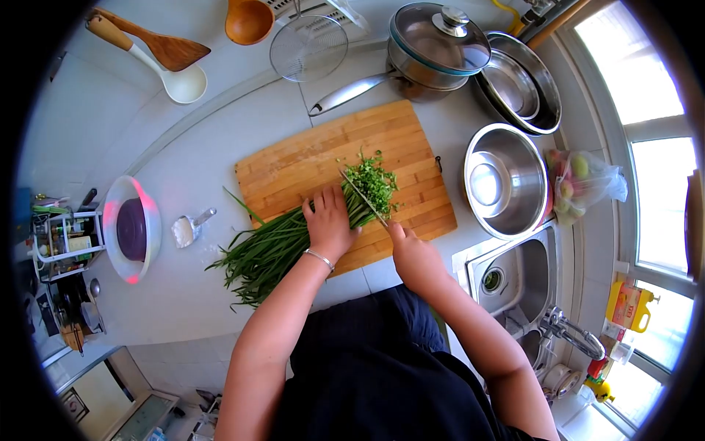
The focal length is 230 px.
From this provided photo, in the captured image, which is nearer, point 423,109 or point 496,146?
point 496,146

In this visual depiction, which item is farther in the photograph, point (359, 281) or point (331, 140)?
point (359, 281)

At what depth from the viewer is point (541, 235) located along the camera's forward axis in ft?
1.778

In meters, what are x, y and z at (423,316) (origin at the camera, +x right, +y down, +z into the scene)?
(0.131, 0.184, 0.419)

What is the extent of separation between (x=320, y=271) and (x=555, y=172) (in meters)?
0.666

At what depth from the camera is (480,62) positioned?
0.943 ft

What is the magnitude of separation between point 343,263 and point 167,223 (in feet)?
1.679

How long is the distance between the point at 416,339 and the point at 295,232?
0.309 meters

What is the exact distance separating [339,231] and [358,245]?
9.6 cm

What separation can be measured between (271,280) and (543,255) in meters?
0.818

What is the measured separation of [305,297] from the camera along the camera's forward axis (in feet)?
1.058

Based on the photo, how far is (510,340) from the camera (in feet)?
0.834

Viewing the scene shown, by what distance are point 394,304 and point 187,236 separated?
517 millimetres

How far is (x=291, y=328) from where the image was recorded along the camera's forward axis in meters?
0.288

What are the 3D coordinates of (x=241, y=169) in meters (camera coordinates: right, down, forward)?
(-0.269, -0.130, 0.454)

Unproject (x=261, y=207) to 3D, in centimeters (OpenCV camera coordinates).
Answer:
(-21.4, -4.1, 46.3)

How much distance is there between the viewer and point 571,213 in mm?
461

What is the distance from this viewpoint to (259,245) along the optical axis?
447mm

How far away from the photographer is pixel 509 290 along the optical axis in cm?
71.4

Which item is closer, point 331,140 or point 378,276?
point 331,140

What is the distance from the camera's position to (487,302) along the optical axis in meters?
0.717
